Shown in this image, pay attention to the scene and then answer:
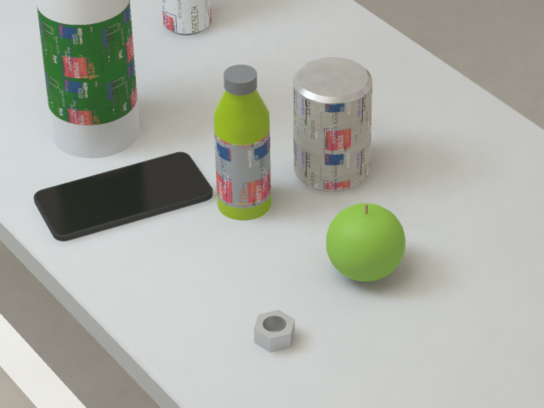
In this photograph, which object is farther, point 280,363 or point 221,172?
point 221,172

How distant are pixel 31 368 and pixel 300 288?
0.652 meters

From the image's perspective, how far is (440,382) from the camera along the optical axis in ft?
4.735

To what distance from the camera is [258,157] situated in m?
1.575

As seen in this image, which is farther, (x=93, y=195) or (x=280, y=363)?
(x=93, y=195)

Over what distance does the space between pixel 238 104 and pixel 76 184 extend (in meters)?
0.201

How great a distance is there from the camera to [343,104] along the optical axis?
5.184 ft

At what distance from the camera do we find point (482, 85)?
2853 millimetres

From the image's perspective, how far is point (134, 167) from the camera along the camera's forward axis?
1667mm

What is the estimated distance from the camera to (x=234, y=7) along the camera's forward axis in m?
1.908

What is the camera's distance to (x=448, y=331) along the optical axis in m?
1.491

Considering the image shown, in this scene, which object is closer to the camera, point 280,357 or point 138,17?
point 280,357

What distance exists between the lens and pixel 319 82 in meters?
1.598

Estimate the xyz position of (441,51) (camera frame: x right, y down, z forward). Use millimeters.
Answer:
(289, -260, 2934)

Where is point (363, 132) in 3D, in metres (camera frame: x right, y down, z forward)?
(0.086, -0.067, 1.615)

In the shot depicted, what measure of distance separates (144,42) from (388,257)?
47.6cm

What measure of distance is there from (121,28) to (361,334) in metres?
0.378
